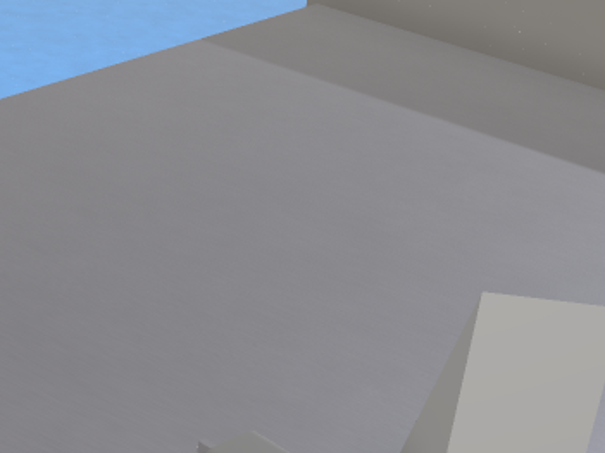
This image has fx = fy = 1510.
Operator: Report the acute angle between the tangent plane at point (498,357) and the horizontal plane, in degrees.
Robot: About 90 deg.
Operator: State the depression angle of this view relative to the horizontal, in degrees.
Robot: About 24 deg.
